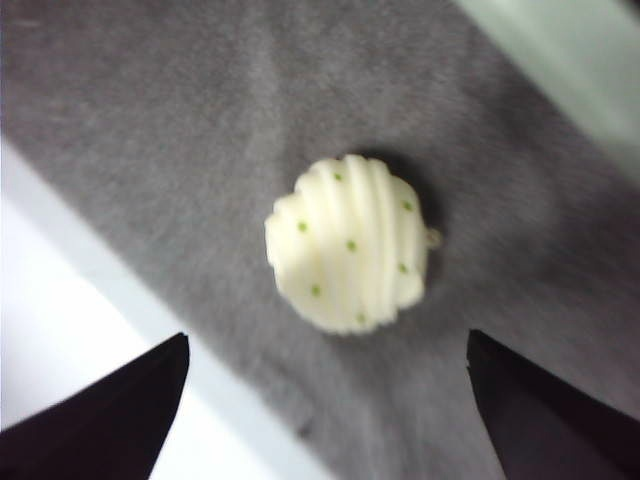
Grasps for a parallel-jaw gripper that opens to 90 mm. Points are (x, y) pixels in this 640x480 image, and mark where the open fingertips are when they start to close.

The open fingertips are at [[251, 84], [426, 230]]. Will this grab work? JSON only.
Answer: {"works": false, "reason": "finger_hits_object"}

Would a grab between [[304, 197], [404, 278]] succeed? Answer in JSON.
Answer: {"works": false, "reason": "too_narrow"}

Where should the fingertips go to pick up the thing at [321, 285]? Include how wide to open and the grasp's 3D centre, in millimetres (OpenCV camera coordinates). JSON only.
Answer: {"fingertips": [[265, 171], [444, 305]], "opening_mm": 78, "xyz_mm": [9, 0, 157]}

